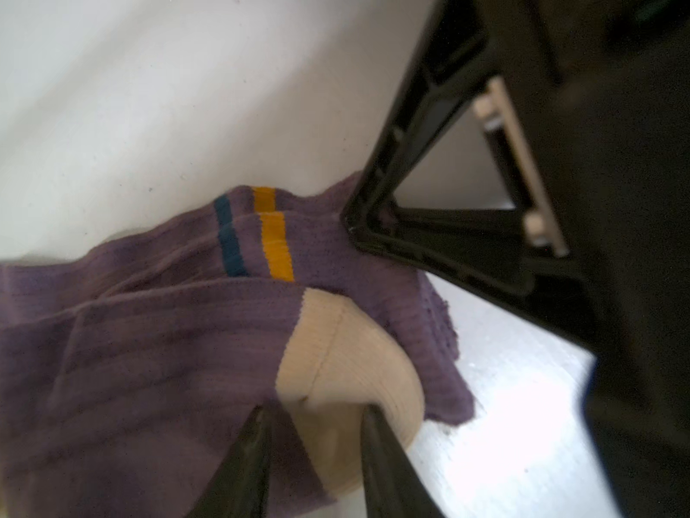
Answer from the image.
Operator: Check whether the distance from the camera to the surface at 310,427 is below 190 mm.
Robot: Yes.
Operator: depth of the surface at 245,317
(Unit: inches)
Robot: Approximately 3.8 in.
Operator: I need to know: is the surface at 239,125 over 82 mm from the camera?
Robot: Yes.
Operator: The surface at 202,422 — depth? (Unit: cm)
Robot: Approximately 9.7 cm.
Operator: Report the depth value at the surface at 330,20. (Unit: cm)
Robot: Approximately 13.0 cm.
